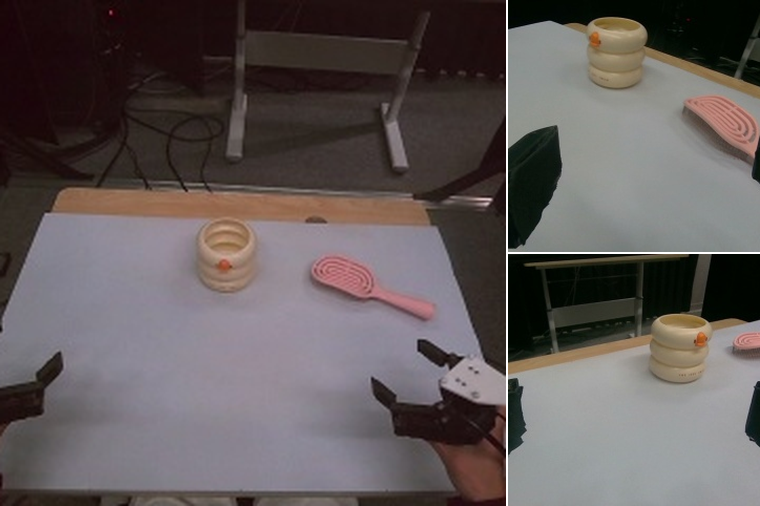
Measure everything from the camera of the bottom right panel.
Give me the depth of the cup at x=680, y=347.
I'd estimate 14.4 in.
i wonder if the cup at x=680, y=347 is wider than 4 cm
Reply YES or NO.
YES.
